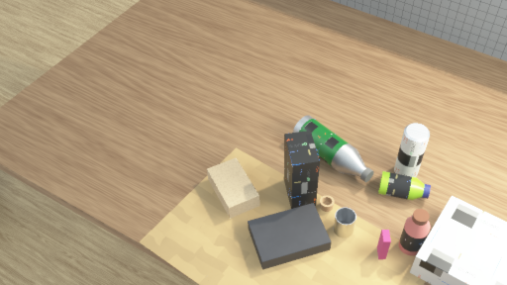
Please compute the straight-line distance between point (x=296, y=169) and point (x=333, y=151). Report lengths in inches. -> about 6.4 inches
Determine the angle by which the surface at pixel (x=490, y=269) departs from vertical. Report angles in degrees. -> about 90 degrees
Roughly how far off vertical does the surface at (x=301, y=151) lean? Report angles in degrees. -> about 90 degrees
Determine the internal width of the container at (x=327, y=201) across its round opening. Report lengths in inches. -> about 0.8 inches
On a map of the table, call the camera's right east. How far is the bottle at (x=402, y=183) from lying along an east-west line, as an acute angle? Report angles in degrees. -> about 16 degrees
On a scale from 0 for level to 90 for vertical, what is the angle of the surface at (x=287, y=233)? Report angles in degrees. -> about 0 degrees
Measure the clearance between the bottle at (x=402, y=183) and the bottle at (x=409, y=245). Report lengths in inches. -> about 3.1 inches
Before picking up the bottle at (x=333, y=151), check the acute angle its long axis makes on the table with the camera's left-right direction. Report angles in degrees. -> about 48 degrees
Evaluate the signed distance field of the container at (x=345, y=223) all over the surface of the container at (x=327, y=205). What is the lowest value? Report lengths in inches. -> about 1.2 inches
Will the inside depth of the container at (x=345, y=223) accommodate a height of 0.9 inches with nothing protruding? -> yes
